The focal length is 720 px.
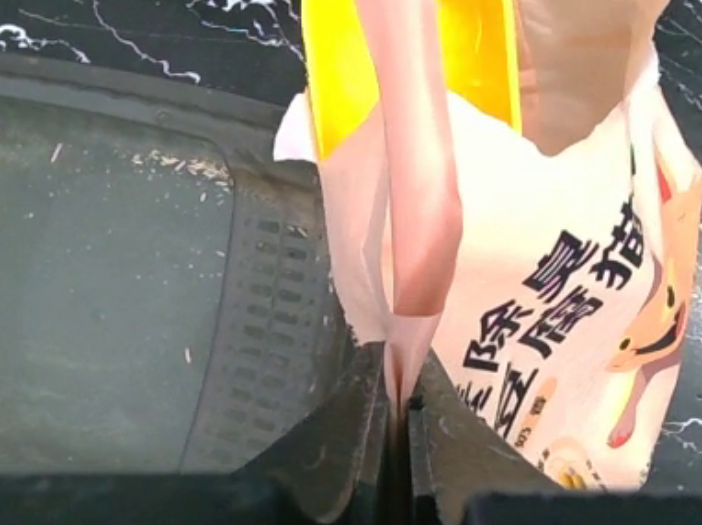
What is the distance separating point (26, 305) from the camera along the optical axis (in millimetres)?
458

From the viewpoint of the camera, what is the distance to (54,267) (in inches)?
17.94

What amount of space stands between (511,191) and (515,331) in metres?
0.046

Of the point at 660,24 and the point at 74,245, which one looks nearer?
the point at 660,24

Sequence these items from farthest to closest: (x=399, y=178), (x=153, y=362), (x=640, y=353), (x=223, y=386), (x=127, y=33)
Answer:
(x=127, y=33) → (x=153, y=362) → (x=223, y=386) → (x=640, y=353) → (x=399, y=178)

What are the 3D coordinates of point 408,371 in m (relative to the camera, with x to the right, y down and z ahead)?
(0.010, 0.019, 0.122)

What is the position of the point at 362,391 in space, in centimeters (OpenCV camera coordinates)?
(0.2, 2.0, 11.3)

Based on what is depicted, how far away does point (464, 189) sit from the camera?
15.5 cm

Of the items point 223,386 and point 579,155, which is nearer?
point 579,155

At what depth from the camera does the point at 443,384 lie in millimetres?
117

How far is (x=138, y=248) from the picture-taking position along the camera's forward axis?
441 millimetres

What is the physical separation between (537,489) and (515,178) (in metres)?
0.102

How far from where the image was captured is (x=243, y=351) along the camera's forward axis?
0.342m

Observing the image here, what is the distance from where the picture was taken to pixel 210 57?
0.454 m

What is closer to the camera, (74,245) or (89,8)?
(74,245)

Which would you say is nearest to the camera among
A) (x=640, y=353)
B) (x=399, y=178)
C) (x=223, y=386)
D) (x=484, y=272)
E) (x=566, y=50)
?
(x=399, y=178)

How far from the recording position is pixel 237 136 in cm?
33.8

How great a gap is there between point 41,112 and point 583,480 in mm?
385

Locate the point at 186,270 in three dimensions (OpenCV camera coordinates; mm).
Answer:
(-96, 5, 431)

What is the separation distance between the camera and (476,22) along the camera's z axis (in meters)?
0.192

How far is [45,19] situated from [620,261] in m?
0.431

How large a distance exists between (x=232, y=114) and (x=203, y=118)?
14mm

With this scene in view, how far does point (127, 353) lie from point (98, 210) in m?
0.090
